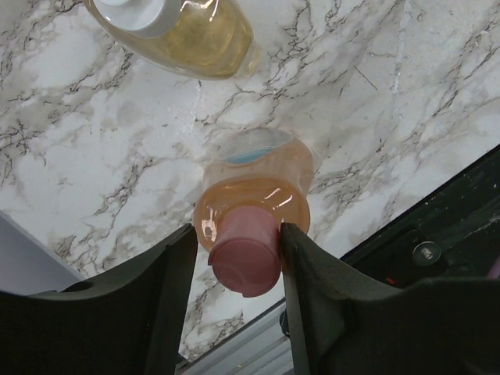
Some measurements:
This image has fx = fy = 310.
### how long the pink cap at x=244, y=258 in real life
0.04 metres.

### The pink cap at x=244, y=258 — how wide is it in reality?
0.03 metres.

